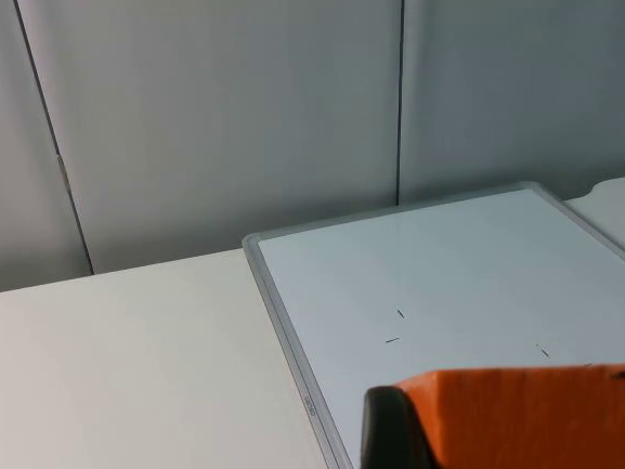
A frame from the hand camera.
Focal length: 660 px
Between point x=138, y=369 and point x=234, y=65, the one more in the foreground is point x=138, y=369.
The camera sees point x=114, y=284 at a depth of 740 mm.
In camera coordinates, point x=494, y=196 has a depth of 855 mm.
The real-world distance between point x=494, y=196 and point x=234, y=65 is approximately 369 mm.
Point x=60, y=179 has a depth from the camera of 739 mm.
